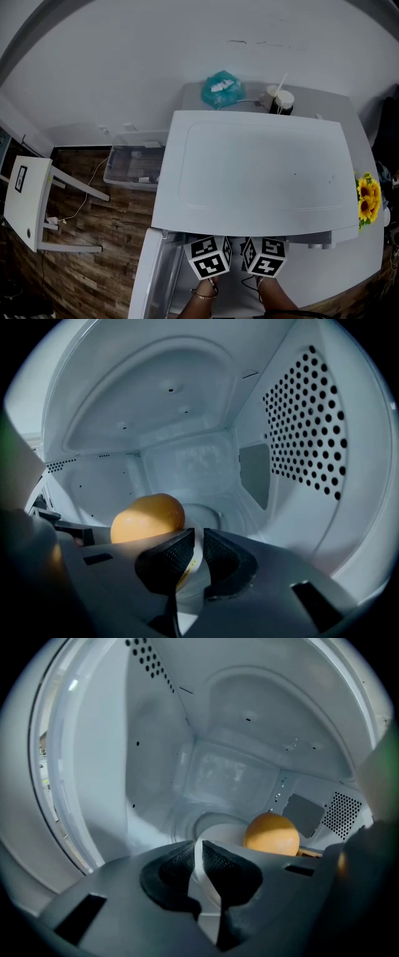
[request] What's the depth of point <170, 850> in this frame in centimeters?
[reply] 8.0
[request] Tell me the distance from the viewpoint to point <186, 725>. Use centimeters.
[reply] 12.6
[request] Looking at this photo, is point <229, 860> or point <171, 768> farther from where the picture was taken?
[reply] point <171, 768>
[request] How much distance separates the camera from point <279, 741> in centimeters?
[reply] 12.5
